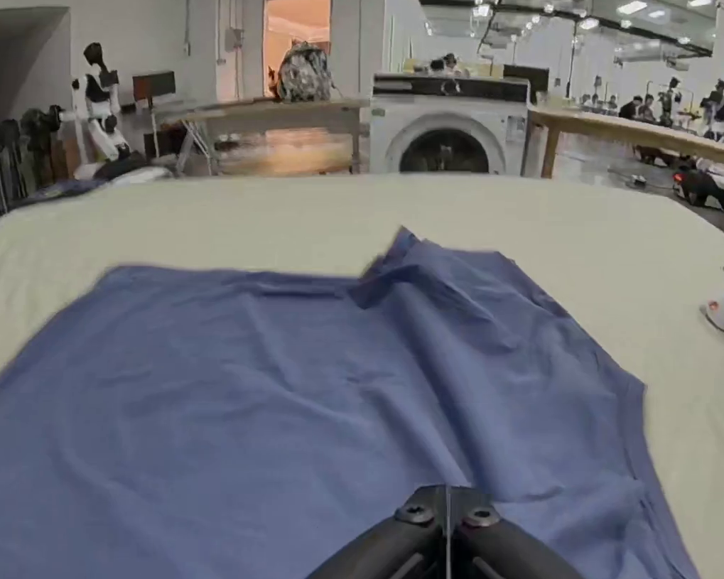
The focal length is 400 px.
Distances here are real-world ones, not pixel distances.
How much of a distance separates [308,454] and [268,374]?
0.096 meters

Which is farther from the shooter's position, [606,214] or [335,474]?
[606,214]

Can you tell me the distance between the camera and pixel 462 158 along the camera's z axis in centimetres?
146.8

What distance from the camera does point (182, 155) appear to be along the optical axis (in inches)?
172.01

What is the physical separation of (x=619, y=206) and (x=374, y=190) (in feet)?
1.856

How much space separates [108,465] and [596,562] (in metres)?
0.343

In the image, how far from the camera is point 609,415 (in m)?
0.251

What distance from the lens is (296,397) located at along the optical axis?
0.317 metres

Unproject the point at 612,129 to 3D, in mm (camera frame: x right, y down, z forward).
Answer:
(909, -628, 1243)

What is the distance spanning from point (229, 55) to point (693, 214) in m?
6.639

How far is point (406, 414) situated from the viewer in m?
0.283

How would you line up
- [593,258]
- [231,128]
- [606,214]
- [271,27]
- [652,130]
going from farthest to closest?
1. [271,27]
2. [231,128]
3. [652,130]
4. [606,214]
5. [593,258]

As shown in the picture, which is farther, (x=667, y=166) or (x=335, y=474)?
(x=667, y=166)

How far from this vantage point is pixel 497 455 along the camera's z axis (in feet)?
0.777

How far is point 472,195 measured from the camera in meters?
0.822

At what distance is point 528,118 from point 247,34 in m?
6.211

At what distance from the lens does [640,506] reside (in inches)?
7.27

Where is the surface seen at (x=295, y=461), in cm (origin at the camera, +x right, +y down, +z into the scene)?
(-5.0, 11.7, 26.3)

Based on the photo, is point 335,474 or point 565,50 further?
point 565,50

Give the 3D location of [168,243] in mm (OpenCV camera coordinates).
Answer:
(-332, -80, 647)

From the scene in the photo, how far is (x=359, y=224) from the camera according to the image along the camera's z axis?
0.673 m

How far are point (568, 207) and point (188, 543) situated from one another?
84.7cm

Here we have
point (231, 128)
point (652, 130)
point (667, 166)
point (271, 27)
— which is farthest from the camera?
point (271, 27)
